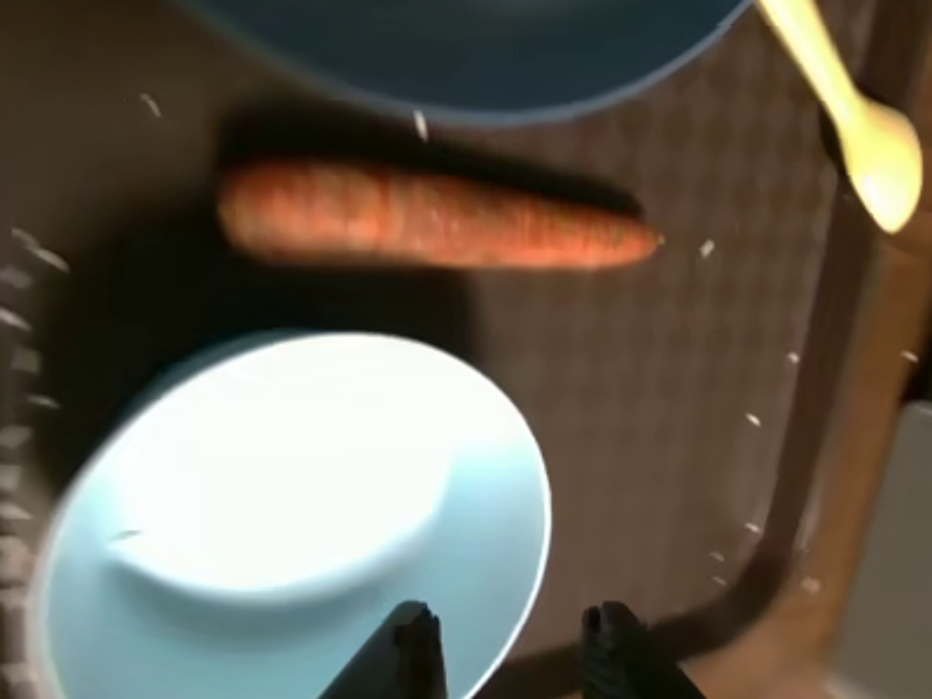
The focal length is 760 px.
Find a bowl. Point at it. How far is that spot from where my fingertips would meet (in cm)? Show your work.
Where the fingertips would meet: at (495, 641), depth ≈ 9.5 cm
Bowl: at (314, 489), depth ≈ 21.6 cm
Ahead = object depth - fingertip depth = 21.6 - 9.5 = 12.1 cm
Right of the fingertips ≈ -5.3 cm
Down from the fingertips ≈ 0.0 cm
Distance = √(ahead² + right² + down²) = √(12.1² + (-5.3)² + 0.0²) = 13.2 cm
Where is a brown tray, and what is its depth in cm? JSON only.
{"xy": [85, 104], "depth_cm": 16.5}
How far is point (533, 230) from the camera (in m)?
0.205
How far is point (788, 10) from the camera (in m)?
0.241
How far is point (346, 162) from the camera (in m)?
0.176
